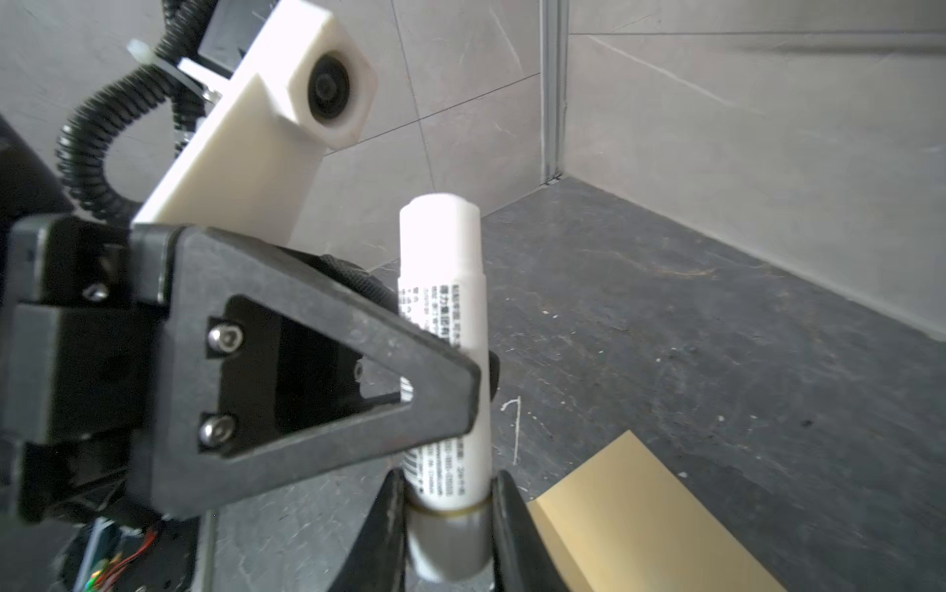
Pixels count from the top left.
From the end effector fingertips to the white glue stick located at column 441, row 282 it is 55 millimetres.
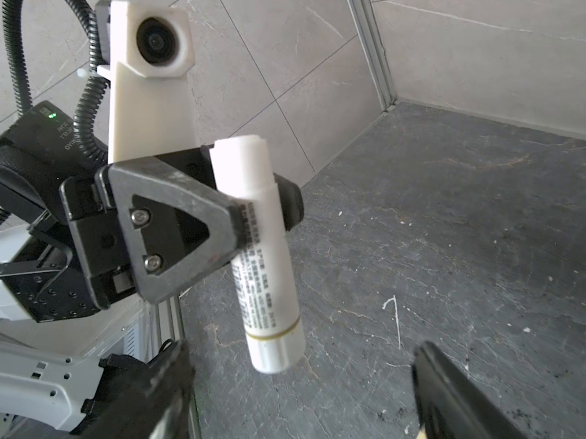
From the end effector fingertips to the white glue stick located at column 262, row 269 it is 32 millimetres.
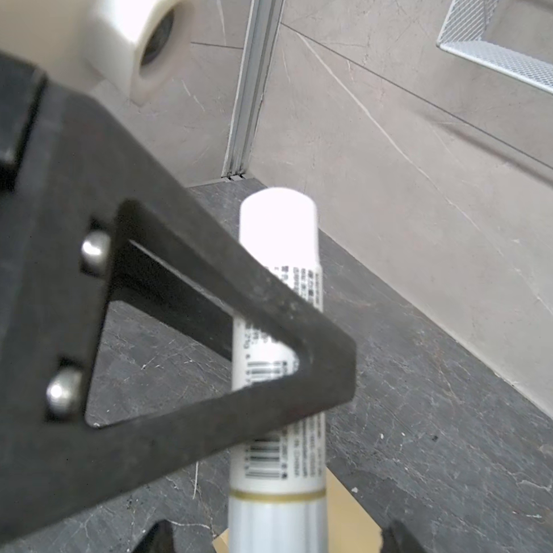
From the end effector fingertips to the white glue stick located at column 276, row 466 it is 19 millimetres.
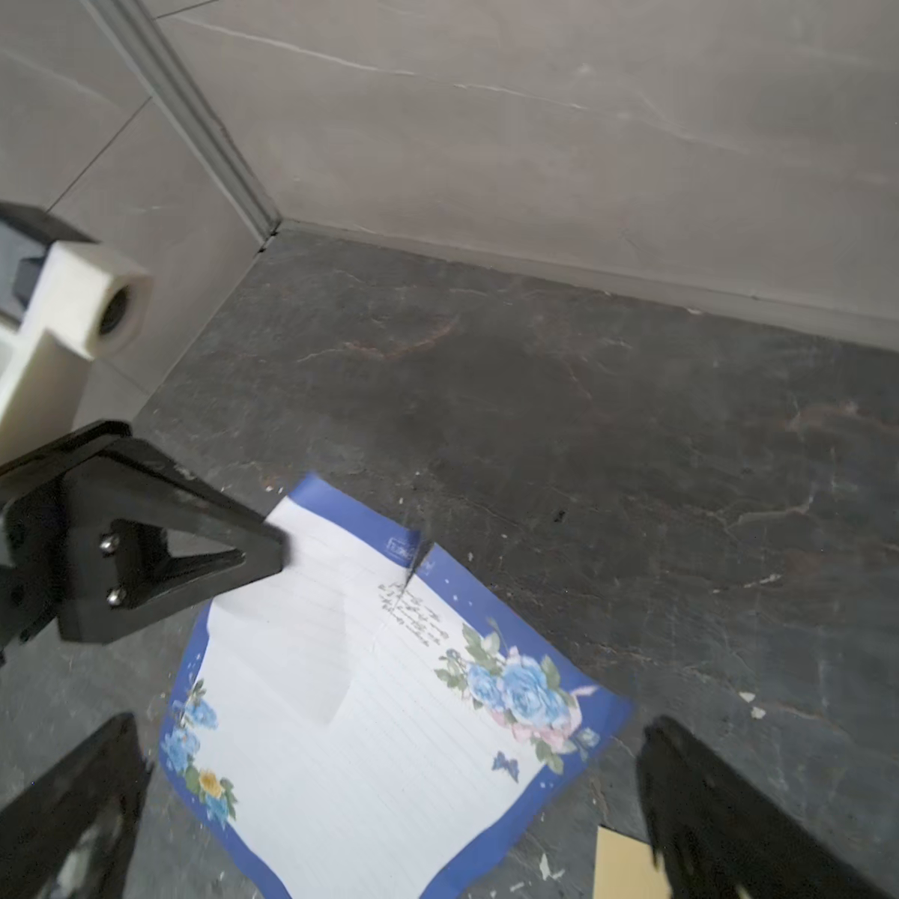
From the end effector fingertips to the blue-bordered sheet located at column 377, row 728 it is 112 millimetres.
